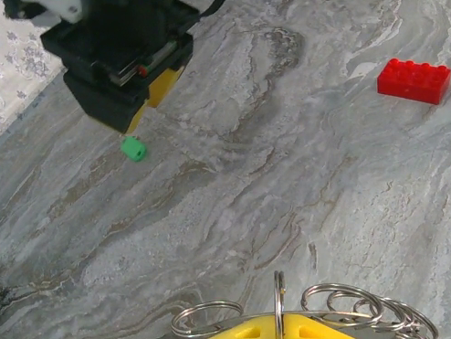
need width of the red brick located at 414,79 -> 3.5 centimetres
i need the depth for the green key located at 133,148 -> 42.8 centimetres
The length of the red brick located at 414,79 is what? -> 6.8 centimetres
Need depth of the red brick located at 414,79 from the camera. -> 35.0 centimetres
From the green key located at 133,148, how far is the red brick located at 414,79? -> 32.1 centimetres
